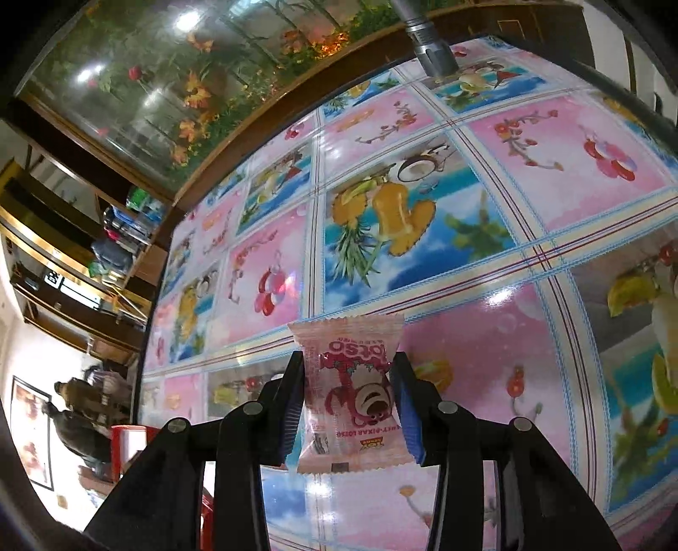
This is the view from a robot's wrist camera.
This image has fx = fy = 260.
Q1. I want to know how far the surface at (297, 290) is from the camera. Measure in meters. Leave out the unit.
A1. 0.197

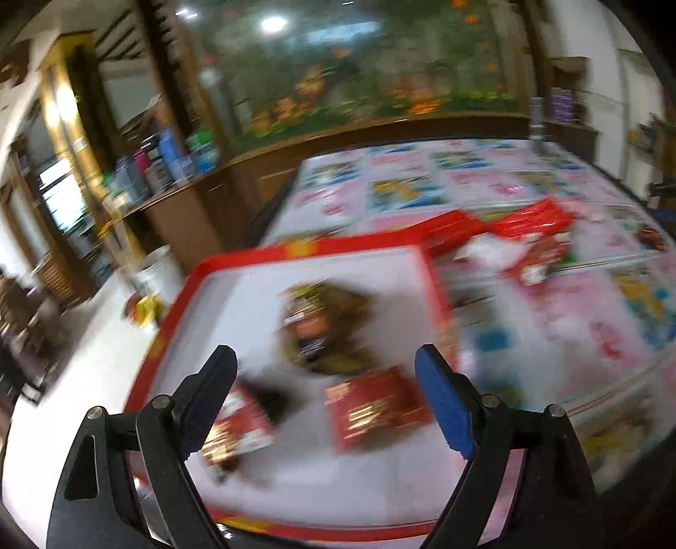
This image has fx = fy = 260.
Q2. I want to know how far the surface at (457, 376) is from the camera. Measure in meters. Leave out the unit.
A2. 0.080

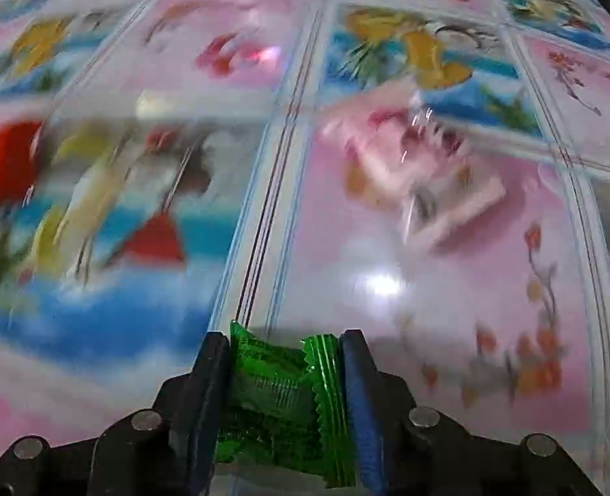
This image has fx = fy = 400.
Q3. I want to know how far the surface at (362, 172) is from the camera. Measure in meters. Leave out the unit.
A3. 0.169

